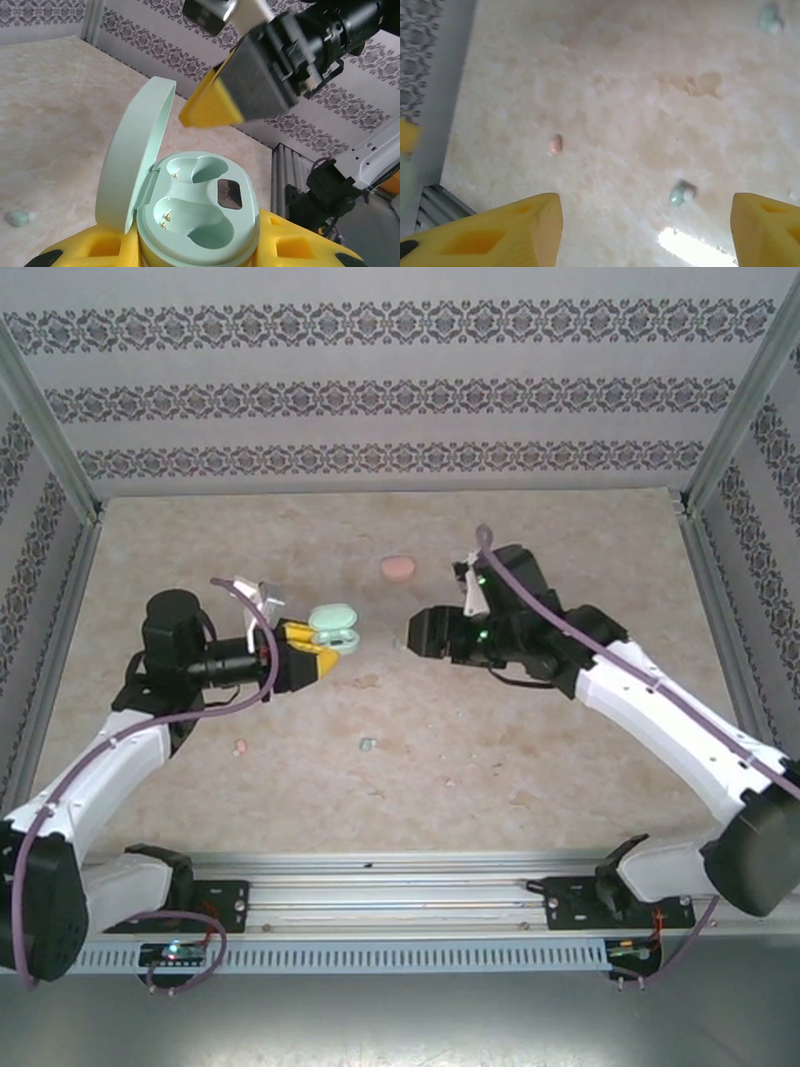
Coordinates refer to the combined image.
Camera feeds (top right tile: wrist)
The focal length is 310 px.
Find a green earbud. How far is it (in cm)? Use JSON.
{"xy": [770, 17], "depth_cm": 28.6}
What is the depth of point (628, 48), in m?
0.38
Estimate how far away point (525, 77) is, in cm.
49.1
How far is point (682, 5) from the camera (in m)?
0.34
